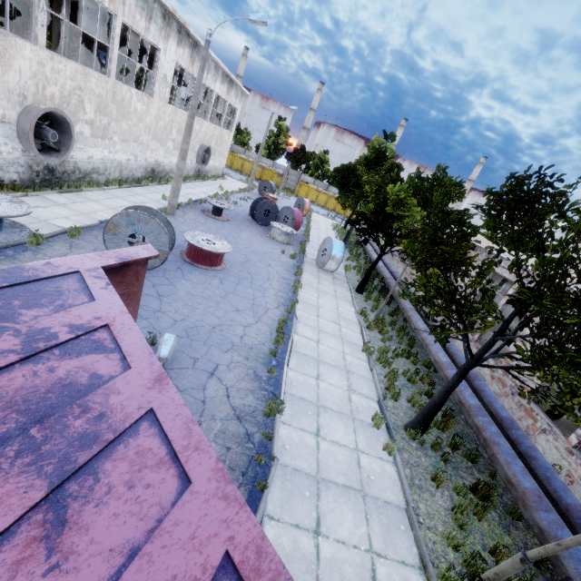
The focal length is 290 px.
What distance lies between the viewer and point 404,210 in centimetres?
1250

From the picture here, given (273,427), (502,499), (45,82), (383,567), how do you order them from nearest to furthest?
(383,567) → (273,427) → (502,499) → (45,82)

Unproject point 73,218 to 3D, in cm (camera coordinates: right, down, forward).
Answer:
(-882, -294, 1184)

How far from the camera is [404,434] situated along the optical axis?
796 centimetres

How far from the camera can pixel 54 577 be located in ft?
4.63

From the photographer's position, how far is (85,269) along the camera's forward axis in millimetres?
3646

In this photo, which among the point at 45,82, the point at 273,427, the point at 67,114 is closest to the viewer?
the point at 273,427

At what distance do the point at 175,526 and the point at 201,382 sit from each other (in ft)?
17.7

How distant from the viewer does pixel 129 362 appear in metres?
2.65

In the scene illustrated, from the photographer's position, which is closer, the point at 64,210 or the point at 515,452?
the point at 515,452

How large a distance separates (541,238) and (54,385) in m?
7.98

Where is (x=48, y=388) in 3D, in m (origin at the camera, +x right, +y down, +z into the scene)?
(-1.83, 0.75, 2.20)

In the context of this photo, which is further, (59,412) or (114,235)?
(114,235)

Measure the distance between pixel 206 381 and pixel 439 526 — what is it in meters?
5.80

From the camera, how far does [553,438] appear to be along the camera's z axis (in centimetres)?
898

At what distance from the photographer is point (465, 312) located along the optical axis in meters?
6.97

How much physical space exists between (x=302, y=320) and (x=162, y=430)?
9457mm

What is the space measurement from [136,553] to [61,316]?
7.22 feet

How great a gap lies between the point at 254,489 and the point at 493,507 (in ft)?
19.4

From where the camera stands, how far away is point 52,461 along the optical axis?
178 cm

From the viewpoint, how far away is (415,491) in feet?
21.2

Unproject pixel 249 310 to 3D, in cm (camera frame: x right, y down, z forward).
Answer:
(-152, 72, 1069)

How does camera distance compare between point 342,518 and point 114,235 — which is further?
point 114,235
